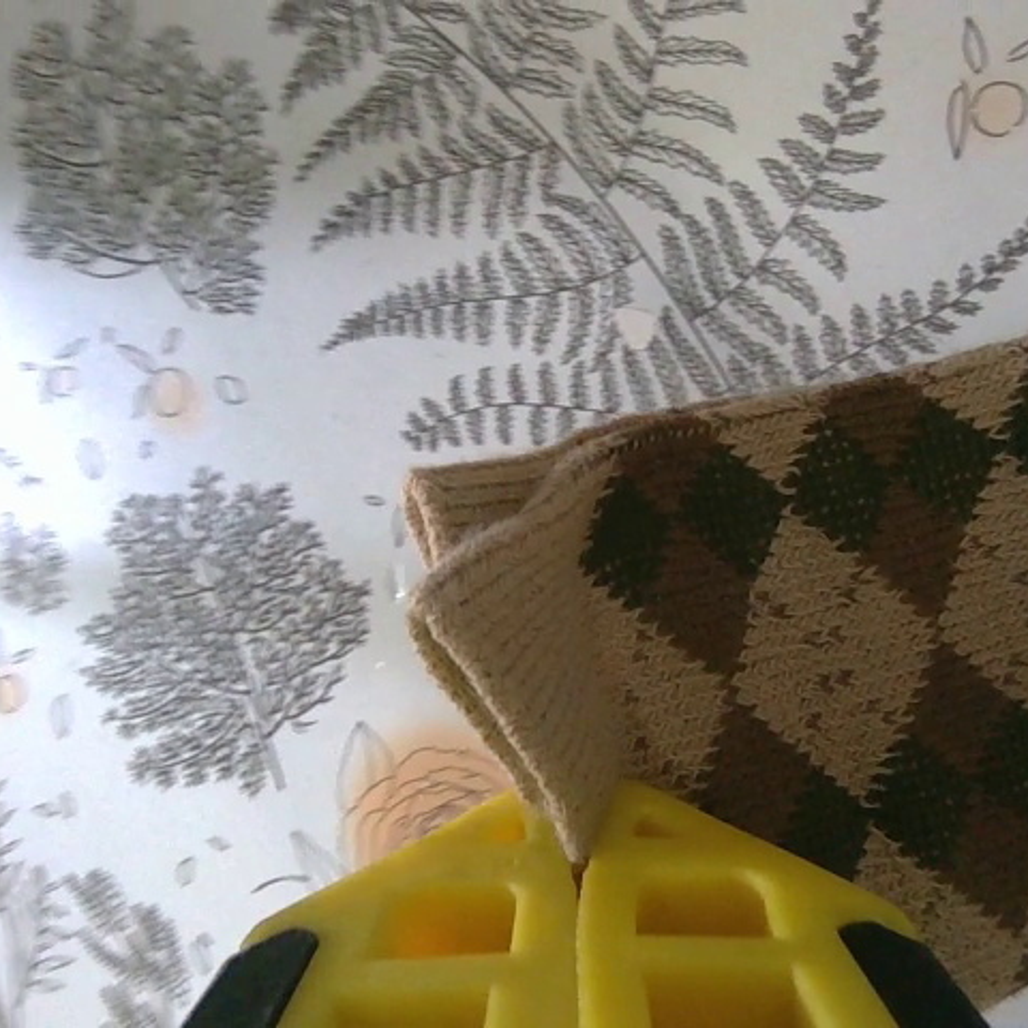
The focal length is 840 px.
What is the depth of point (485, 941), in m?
0.073
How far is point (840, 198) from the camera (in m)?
0.121
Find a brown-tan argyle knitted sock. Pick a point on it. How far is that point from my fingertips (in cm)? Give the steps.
Where the fingertips would meet: pixel (575, 831), depth ≈ 9.3 cm
Brown-tan argyle knitted sock: pixel (913, 622), depth ≈ 10.1 cm
Ahead = object depth − fingertip depth = 10.1 − 9.3 = 0.8 cm
Right of the fingertips ≈ 4.1 cm
Down from the fingertips ≈ -2.2 cm
Total distance = √(ahead² + right² + down²) = √(0.8² + 4.1² + (-2.2)²) = 4.7 cm
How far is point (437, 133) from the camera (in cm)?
13.9
